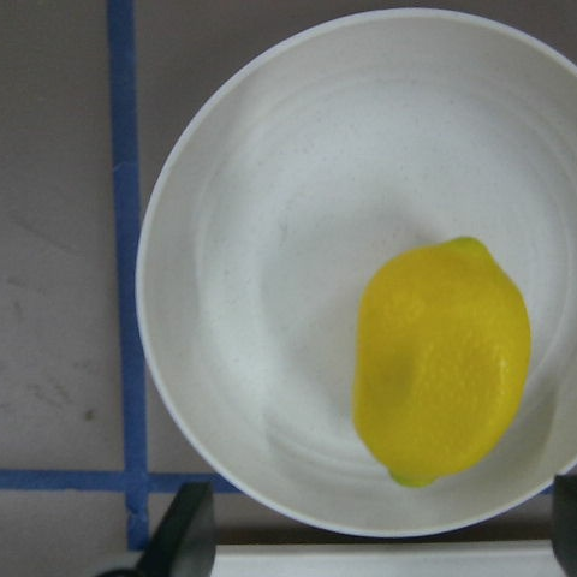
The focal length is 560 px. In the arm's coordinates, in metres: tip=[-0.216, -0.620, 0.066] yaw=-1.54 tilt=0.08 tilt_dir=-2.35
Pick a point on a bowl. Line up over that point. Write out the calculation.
Bowl: pixel (385, 132)
Going straight down, the gripper lands at: (357, 399)
Error right in the image ≈ 0.012 m
Error up in the image ≈ 0.110 m
Image right, in the arm's axes = (cos(yaw), sin(yaw)) = (cos(-1.54), sin(-1.54)) = (0.031, -1.000)
Image up, in the arm's axes = (-sin(yaw), cos(yaw)) = (1.000, 0.031)
Move = error right · image right + error up · image up = 0.012 · (0.031, -1.000) + 0.110 · (1.000, 0.031) = (0.110, -0.009) m
Goal = tip + move = (-0.216, -0.620) + (0.110, -0.009) = (-0.106, -0.629) m
Distance to move = √(0.110² + (-0.009)²) = 0.110 m
Lined up before moving (within 0.02 m)? 0.110 ≥ 0.02, so no
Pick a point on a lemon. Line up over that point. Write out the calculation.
Lemon: pixel (451, 373)
Going straight down, the gripper lands at: (357, 399)
Error right in the image ≈ 0.033 m
Error up in the image ≈ 0.021 m
Image right, in the arm's axes = (cos(yaw), sin(yaw)) = (cos(-1.54), sin(-1.54)) = (0.031, -1.000)
Image up, in the arm's axes = (-sin(yaw), cos(yaw)) = (1.000, 0.031)
Move = error right · image right + error up · image up = 0.033 · (0.031, -1.000) + 0.021 · (1.000, 0.031) = (0.022, -0.032) m
Goal = tip + move = (-0.216, -0.620) + (0.022, -0.032) = (-0.194, -0.652) m
Distance to move = √(0.022² + (-0.032)²) = 0.039 m
Lined up before moving (within 0.02 m)? 0.039 ≥ 0.02, so no
